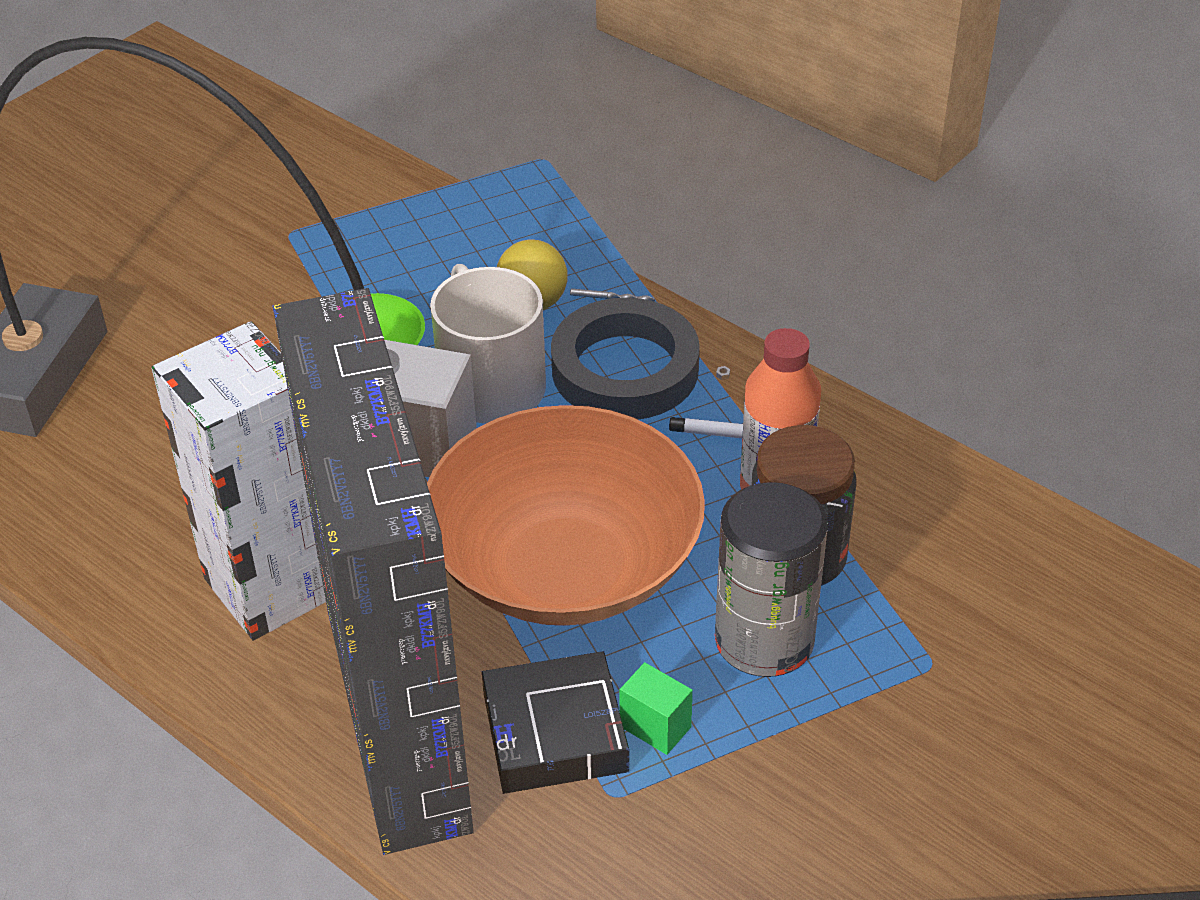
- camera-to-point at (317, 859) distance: 195.9cm
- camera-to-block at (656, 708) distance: 113.7cm
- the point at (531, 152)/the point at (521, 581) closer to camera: The point at (521, 581)
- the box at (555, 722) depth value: 114.7cm
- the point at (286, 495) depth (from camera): 116.6cm
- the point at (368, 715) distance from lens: 101.5cm
